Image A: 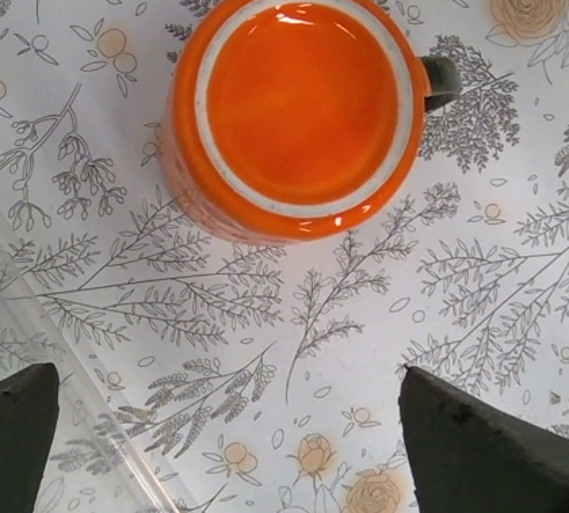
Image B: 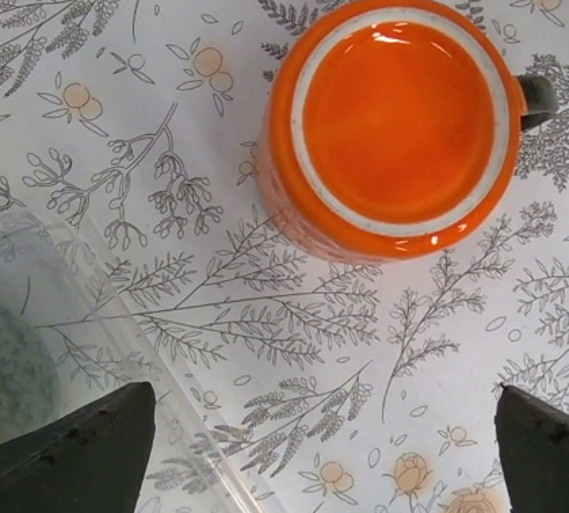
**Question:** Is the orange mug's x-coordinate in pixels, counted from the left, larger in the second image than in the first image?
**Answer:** Yes.

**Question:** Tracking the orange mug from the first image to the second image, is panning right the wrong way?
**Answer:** No.

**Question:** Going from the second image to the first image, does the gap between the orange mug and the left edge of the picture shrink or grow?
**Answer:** Shrink.

